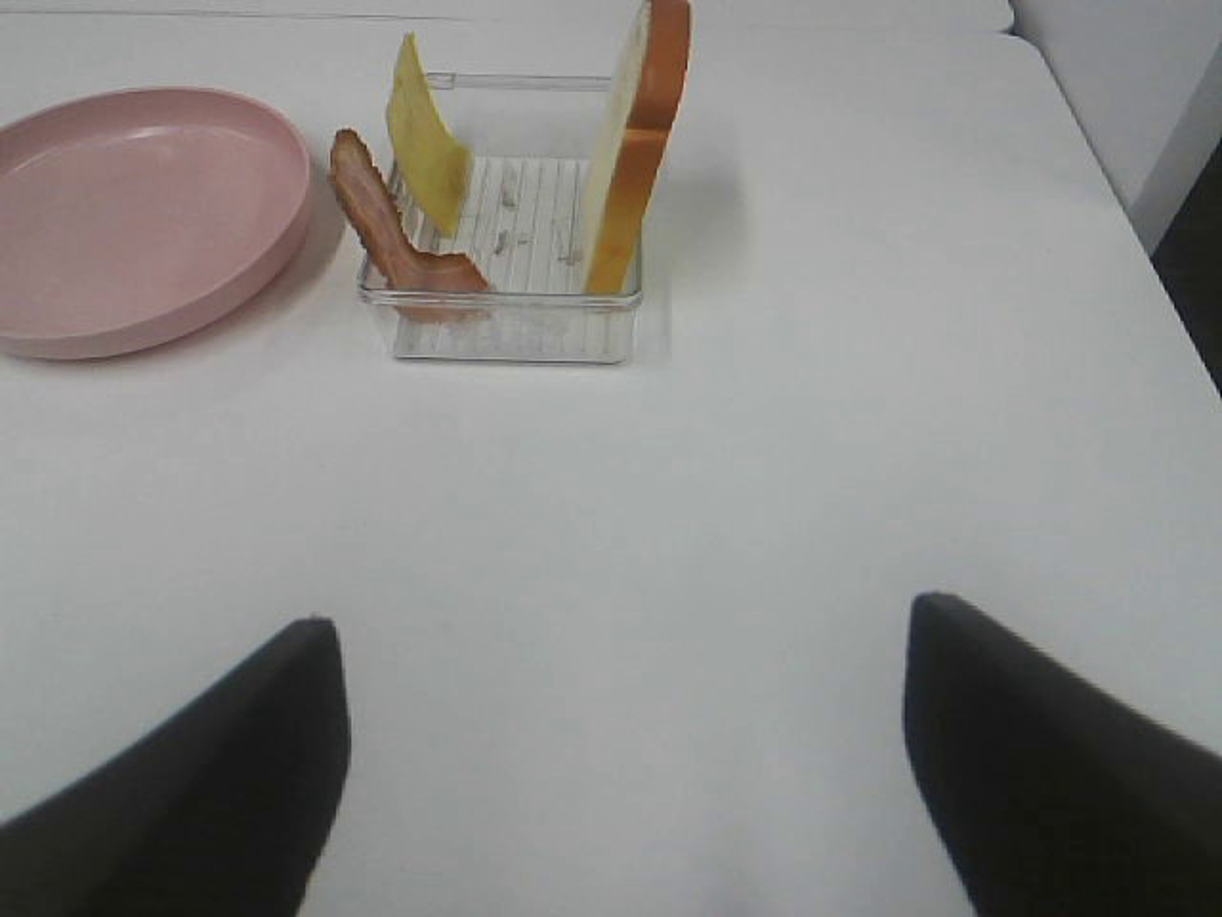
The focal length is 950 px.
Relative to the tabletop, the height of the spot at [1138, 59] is 58 millimetres.
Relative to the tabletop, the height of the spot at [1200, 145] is 45 millimetres.
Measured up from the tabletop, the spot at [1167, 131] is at 48 millimetres.
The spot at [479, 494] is 0 millimetres above the tabletop.
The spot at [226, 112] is 24 millimetres above the tabletop.
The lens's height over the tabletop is 347 millimetres.
